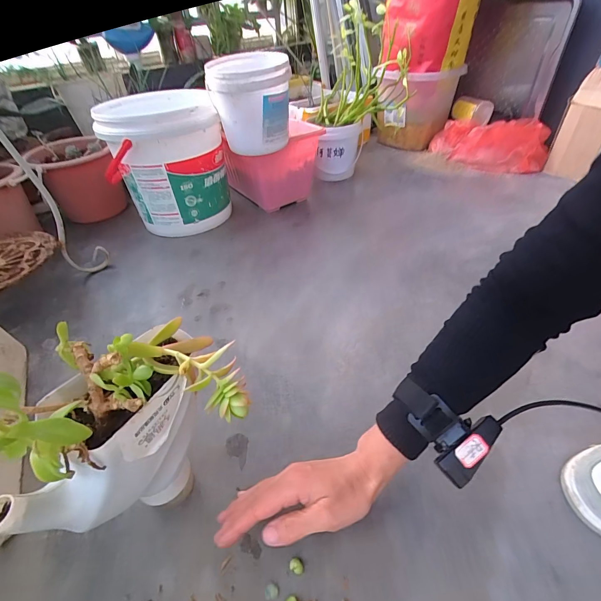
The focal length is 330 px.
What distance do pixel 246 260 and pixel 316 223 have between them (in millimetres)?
209

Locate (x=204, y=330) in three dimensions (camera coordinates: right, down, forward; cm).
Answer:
(-15.6, 4.9, 54.3)

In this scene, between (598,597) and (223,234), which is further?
(223,234)

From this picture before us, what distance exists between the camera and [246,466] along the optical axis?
0.390 meters

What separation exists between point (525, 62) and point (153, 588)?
1451 millimetres

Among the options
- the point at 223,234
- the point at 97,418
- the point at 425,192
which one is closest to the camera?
the point at 97,418

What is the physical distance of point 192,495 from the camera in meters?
0.367

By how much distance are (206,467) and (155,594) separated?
0.114 meters

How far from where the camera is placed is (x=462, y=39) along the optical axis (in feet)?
3.196

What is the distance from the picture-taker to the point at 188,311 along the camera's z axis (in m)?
0.586

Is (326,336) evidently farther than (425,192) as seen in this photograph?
No

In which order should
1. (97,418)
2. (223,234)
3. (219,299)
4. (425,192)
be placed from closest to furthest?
(97,418)
(219,299)
(223,234)
(425,192)

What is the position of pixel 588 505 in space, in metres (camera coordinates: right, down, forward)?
(0.271, 0.192, 0.313)

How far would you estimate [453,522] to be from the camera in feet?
1.078

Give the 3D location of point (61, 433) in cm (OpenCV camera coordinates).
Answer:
(-14.5, 8.0, 20.2)

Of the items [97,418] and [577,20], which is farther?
[577,20]

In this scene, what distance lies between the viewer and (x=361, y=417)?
0.423 metres

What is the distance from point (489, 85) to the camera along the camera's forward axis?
1070 mm

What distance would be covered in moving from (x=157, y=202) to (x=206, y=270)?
19.0 cm

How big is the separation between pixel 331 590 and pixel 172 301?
48.8cm

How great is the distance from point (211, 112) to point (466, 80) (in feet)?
2.945

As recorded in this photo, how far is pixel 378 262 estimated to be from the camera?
682 millimetres

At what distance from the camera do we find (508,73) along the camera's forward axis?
1036mm
